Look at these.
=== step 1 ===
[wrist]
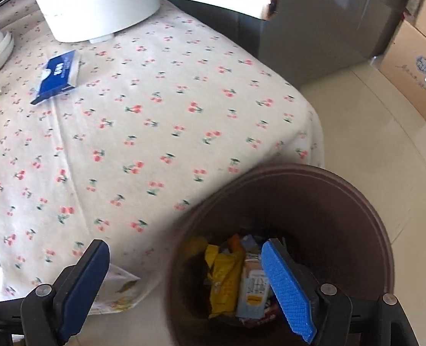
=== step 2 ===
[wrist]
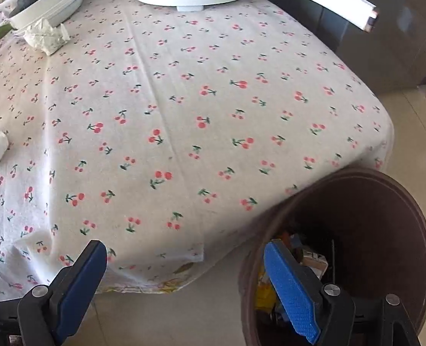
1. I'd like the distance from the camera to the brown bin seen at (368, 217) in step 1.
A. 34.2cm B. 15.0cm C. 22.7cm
C
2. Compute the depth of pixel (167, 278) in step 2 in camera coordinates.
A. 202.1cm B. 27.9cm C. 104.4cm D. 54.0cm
B
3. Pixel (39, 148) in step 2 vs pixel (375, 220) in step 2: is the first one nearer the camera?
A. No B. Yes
B
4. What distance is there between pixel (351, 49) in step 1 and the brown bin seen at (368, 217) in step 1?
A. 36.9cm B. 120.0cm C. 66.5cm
C
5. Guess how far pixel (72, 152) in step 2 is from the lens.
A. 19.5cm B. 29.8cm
A
